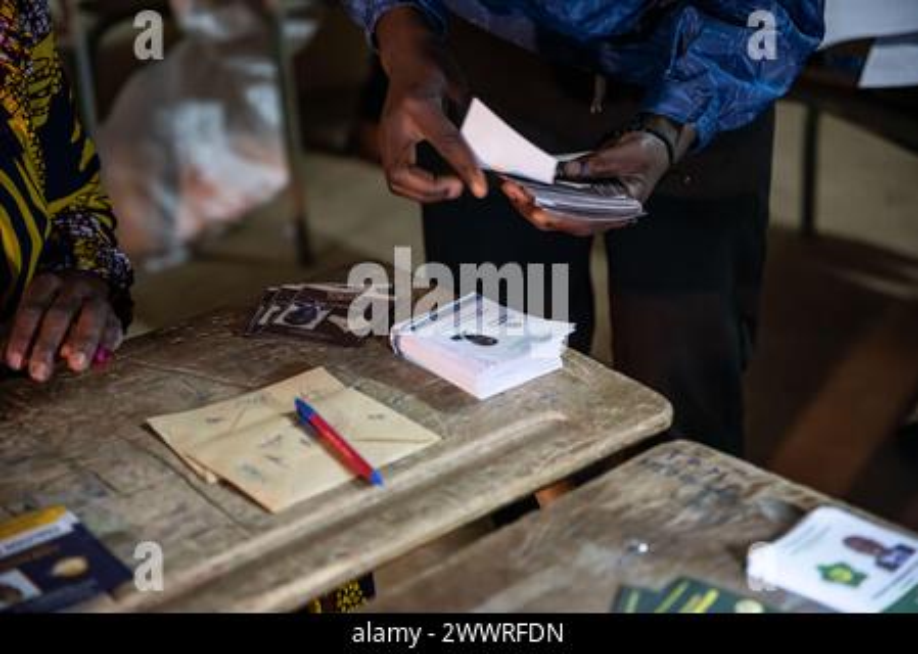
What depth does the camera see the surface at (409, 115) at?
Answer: 2151 mm
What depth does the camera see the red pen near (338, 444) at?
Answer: 1786 mm
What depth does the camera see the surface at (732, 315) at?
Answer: 2377 mm
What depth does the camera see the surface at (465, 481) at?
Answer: 1755 mm
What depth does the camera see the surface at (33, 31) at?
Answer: 2175 mm
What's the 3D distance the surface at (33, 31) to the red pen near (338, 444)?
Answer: 658 mm
